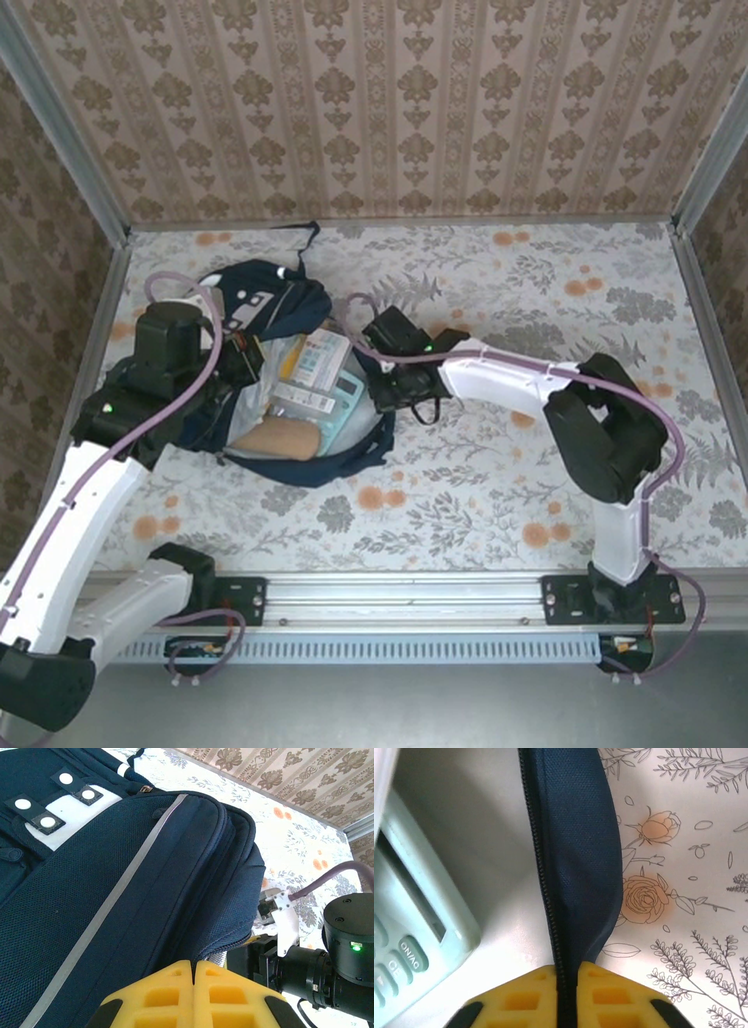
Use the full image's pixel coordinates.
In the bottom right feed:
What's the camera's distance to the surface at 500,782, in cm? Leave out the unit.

13.9

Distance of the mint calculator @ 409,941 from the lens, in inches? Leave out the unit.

3.9

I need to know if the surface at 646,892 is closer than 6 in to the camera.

Yep

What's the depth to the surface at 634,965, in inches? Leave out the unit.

5.0

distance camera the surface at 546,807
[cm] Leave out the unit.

11.4

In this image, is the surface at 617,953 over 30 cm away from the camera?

Nope

